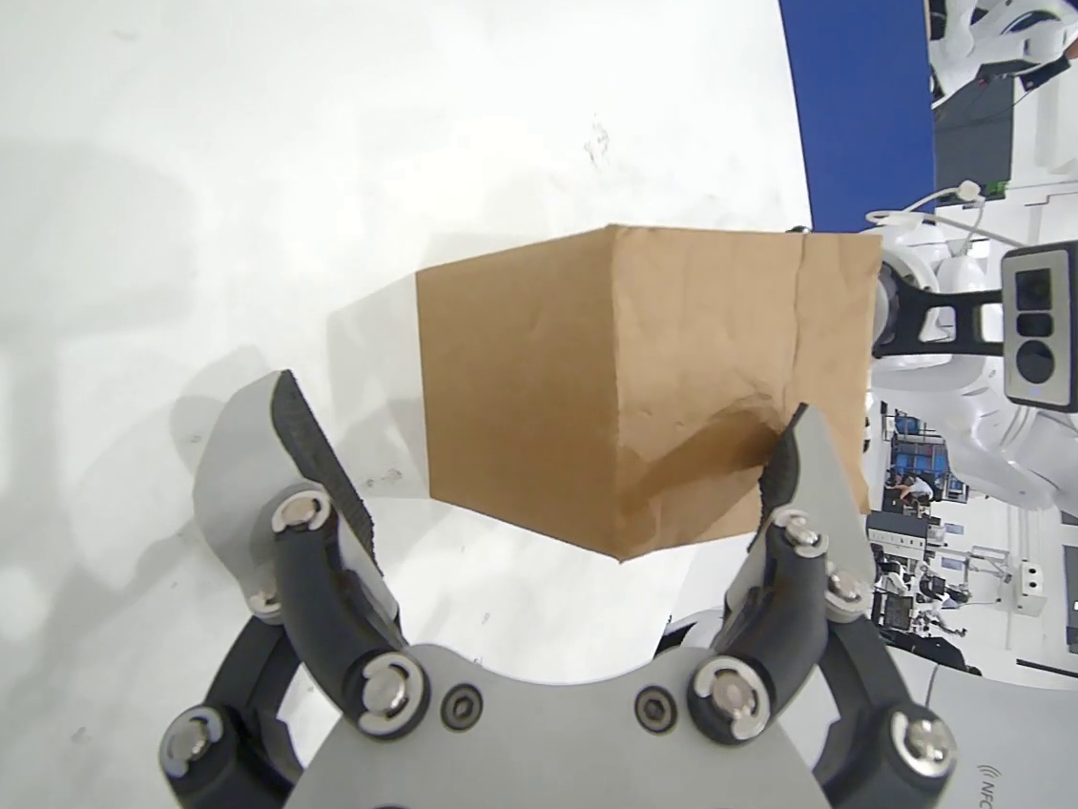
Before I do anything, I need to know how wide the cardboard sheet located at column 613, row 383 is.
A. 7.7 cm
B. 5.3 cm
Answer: A
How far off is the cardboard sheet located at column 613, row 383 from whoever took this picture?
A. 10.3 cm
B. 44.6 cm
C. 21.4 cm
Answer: A
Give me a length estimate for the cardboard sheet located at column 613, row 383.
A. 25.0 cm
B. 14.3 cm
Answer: B
